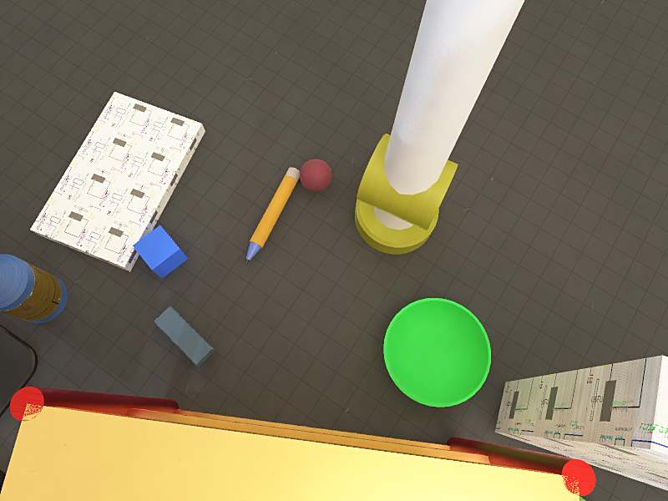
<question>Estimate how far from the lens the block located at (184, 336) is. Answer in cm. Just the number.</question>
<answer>59</answer>
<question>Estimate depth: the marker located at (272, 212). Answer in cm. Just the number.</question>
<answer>63</answer>
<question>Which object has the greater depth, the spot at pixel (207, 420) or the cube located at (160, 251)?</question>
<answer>cube located at (160, 251)</answer>
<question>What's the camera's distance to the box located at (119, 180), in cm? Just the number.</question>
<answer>64</answer>
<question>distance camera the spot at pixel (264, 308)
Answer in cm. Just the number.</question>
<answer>62</answer>
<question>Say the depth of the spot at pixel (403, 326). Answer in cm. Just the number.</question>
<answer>60</answer>
